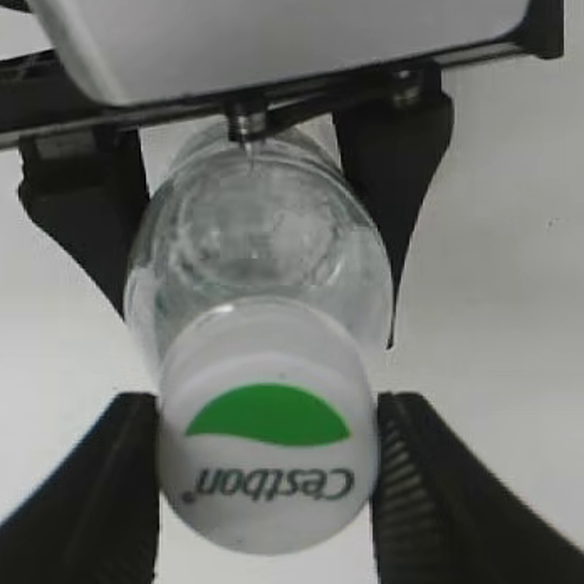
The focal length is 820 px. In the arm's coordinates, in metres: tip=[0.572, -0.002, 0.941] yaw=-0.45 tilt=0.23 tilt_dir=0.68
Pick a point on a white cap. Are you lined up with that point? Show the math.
White cap: pixel (265, 457)
Spot straight below the gripper: (269, 454)
Offset right in the image ≈ -0.001 m
Offset up in the image ≈ 0.004 m
Image right, in the arm's axes = (cos(yaw), sin(yaw)) = (cos(-0.45), sin(-0.45)) = (0.900, -0.435)
Image up, in the arm's axes = (-sin(yaw), cos(yaw)) = (0.435, 0.900)
Move = offset right × image right + offset up × image up = -0.001 × (0.900, -0.435) + 0.004 × (0.435, 0.900) = (0.001, 0.004) m
New position = tip + move = (0.572, -0.002) + (0.001, 0.004) = (0.573, 0.002) m
Length of the move = √(0.001² + 0.004²) = 0.004 m
Lined up (within 0.02 m)? 0.004 < 0.02, so yes
